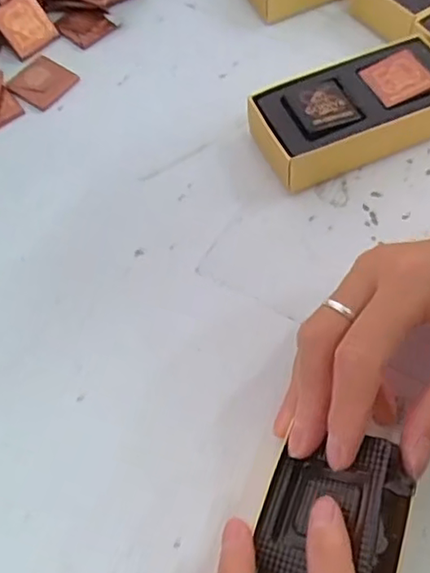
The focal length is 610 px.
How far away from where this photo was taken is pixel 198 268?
0.334m

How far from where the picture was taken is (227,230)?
1.126ft

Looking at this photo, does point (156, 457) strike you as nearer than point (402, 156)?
Yes

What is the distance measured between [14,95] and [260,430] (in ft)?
0.869

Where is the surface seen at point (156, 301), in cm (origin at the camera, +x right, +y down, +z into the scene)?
(-3.1, 0.8, 32.5)

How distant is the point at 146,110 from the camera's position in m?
0.389

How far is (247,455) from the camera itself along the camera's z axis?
0.288 meters

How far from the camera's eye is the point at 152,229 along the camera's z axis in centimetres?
34.6

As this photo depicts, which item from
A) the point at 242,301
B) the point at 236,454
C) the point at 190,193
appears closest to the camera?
the point at 236,454

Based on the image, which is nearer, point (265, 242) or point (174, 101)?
point (265, 242)

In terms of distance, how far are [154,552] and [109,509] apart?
1.10 inches

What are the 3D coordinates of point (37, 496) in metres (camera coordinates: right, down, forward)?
(-0.081, 0.095, 0.285)

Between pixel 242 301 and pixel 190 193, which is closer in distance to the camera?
pixel 242 301

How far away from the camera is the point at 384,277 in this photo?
0.240 metres

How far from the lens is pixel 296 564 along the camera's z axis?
23.4 cm

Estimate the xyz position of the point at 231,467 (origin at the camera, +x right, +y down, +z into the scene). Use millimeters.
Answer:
(8, 84, 286)

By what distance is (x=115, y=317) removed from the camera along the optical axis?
1.061 feet

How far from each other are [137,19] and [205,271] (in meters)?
0.204

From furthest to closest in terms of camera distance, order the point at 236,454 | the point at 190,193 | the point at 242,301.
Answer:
the point at 190,193 → the point at 242,301 → the point at 236,454

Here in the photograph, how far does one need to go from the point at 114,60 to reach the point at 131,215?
4.84 inches

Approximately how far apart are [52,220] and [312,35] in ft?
0.703

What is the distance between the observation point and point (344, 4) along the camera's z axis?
16.59 inches

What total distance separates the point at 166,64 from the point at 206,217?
0.412 ft
